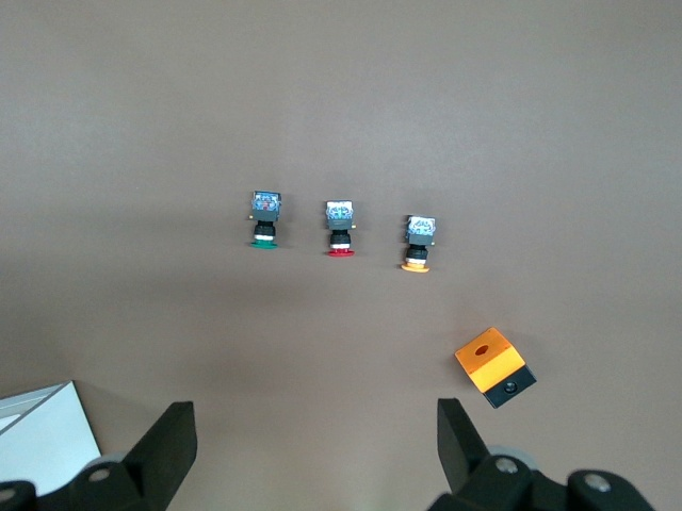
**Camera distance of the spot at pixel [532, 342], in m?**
0.633 m

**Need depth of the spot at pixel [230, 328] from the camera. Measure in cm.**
62.6 cm

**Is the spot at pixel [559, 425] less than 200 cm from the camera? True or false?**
True

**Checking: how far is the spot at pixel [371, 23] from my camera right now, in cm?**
54.2 cm

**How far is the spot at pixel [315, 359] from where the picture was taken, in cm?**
63.7 cm

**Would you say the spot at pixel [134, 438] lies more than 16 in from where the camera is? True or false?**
True

